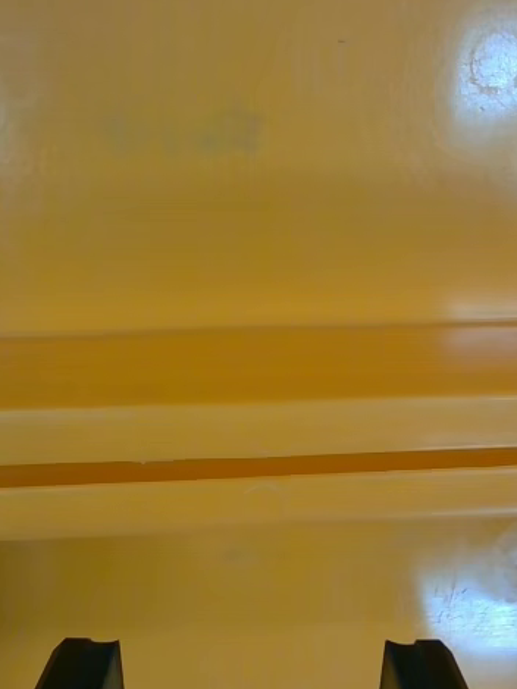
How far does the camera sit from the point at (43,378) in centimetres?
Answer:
16.4 cm
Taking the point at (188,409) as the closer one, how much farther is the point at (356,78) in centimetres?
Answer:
4.4 cm
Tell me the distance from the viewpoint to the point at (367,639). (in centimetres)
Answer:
23.7 cm
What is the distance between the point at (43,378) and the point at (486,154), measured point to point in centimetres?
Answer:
15.7 cm
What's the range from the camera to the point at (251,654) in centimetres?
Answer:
23.7 cm
